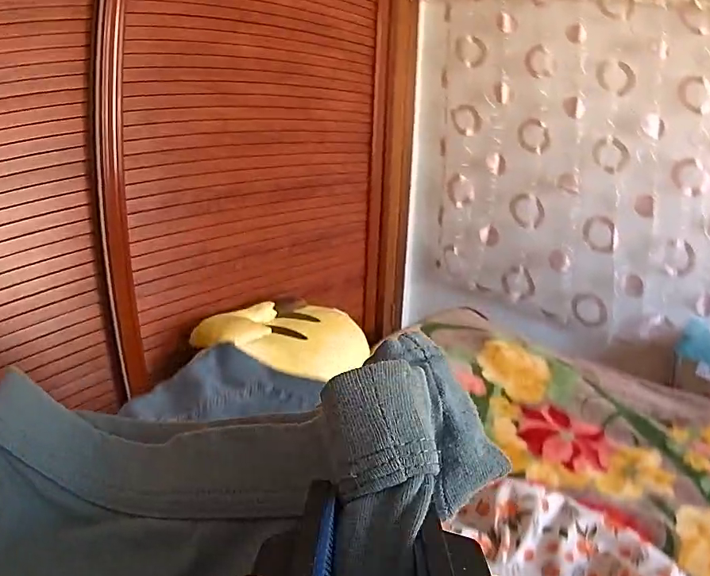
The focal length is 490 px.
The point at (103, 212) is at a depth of 75.4 centimetres.
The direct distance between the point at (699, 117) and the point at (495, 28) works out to 90.6 centimetres.
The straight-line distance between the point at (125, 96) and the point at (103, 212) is 19.7 centimetres.
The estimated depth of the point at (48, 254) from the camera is 70.1 centimetres.
